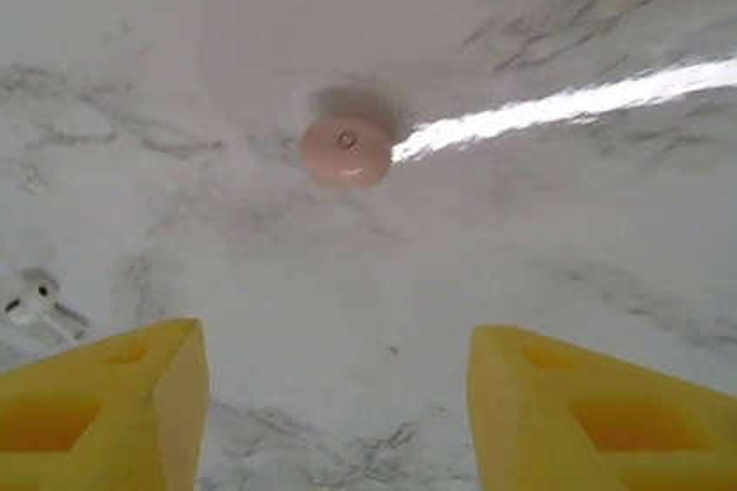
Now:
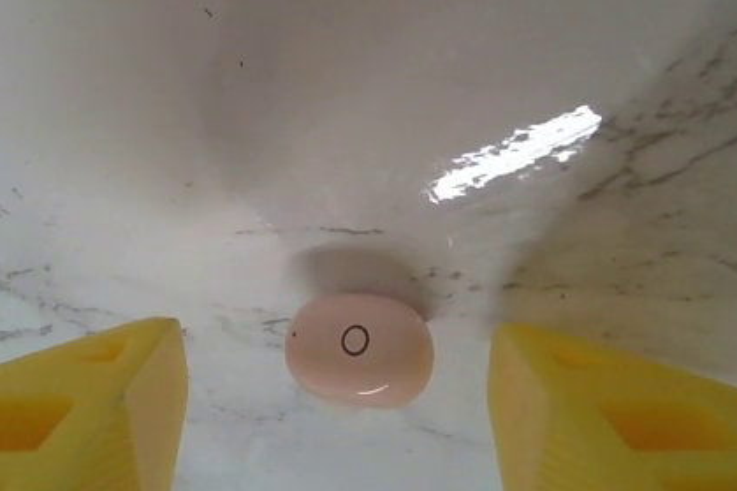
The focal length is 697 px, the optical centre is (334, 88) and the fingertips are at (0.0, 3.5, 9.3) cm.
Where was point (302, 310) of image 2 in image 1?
[311, 126]
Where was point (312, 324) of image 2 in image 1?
[316, 135]
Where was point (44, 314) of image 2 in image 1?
[114, 124]
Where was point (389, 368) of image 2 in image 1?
[365, 163]
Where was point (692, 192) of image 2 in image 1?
[559, 71]
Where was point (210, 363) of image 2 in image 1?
[234, 170]
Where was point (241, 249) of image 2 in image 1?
[277, 82]
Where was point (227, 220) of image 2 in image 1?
[272, 61]
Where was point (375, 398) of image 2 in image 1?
[354, 180]
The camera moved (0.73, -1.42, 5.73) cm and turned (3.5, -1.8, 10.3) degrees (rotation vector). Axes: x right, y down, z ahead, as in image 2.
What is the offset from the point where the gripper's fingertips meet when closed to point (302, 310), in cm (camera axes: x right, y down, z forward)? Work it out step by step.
Same point in image 1: (311, 126)
Lens distortion: small
Without the rotation = (311, 126) rotated by (-3.5, 1.8, -10.3) degrees = (344, 170)
Disparity in y = 170 - 310 = -140 px
Pixels from centre = 170 - 88 = 82 px
Depth = (focal length * move down - pixels from centre * move ahead) / disparity = (697 * (-1.42) - 82 * 5.73) / (-140) = (-989.74 - 469.86) / (-140) = -1459.6 / (-140) = 10.4 cm
Right of the camera = (x - centre x) * depth / focal length = (302 - 334) * 10.4 / 697 = -0.5 cm
Down from the camera = (y - centre y) * depth / focal length = (310 - 88) * 10.4 / 697 = 3.3 cm
From the fingertips = (right, down, depth) - fingertips = (-0.5, 3.3, 10.4) - (0.0, 3.5, 9.3) = (-0.5, -0.2, 1.1) cm
Between the fingers? maybe
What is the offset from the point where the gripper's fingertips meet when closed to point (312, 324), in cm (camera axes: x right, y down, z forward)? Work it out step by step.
Same point in image 1: (316, 135)
Lens distortion: small
Without the rotation = (316, 135) rotated by (-3.5, 1.8, -10.3) degrees = (350, 178)
Disparity in y = 178 - 324 = -146 px
Pixels from centre = 178 - 88 = 90 px
Depth = (focal length * move down - pixels from centre * move ahead) / disparity = (697 * (-1.42) - 90 * 5.73) / (-146) = (-989.74 - 515.7) / (-146) = -1505.44 / (-146) = 10.3 cm
Right of the camera = (x - centre x) * depth / focal length = (312 - 334) * 10.3 / 697 = -0.3 cm
Down from the camera = (y - centre y) * depth / focal length = (324 - 88) * 10.3 / 697 = 3.5 cm
From the fingertips = (right, down, depth) - fingertips = (-0.3, 3.5, 10.3) - (0.0, 3.5, 9.3) = (-0.3, 0.0, 1.0) cm
Between the fingers? maybe
